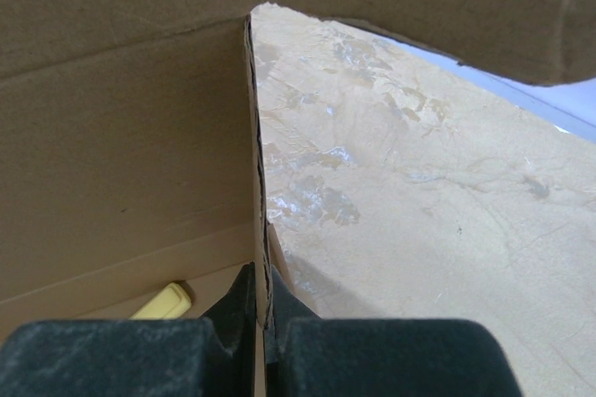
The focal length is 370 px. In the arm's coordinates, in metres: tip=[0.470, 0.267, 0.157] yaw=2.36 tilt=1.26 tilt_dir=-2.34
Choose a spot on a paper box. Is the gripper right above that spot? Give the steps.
Paper box: pixel (67, 160)
Spot straight below the gripper: (273, 314)
Offset right in the image ≈ -0.070 m
Offset up in the image ≈ 0.032 m
Image right, in the arm's axes = (cos(yaw), sin(yaw)) = (cos(2.36), sin(2.36)) = (-0.710, 0.704)
Image up, in the arm's axes = (-sin(yaw), cos(yaw)) = (-0.704, -0.710)
Move = offset right × image right + offset up × image up = -0.070 × (-0.710, 0.704) + 0.032 × (-0.704, -0.710) = (0.027, -0.072) m
Goal = tip + move = (0.470, 0.267) + (0.027, -0.072) = (0.497, 0.195) m
Distance to move = √(0.027² + (-0.072)²) = 0.077 m
Lined up (within 0.02 m)? 0.077 ≥ 0.02, so no
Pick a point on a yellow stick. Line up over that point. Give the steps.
Yellow stick: pixel (163, 302)
Spot straight below the gripper: (273, 314)
Offset right in the image ≈ -0.079 m
Offset up in the image ≈ 0.009 m
Image right, in the arm's axes = (cos(yaw), sin(yaw)) = (cos(2.36), sin(2.36)) = (-0.710, 0.704)
Image up, in the arm's axes = (-sin(yaw), cos(yaw)) = (-0.704, -0.710)
Move = offset right × image right + offset up × image up = -0.079 × (-0.710, 0.704) + 0.009 × (-0.704, -0.710) = (0.050, -0.062) m
Goal = tip + move = (0.470, 0.267) + (0.050, -0.062) = (0.520, 0.205) m
Distance to move = √(0.050² + (-0.062)²) = 0.080 m
Already lined up (within 0.02 m)? 0.080 ≥ 0.02, so no
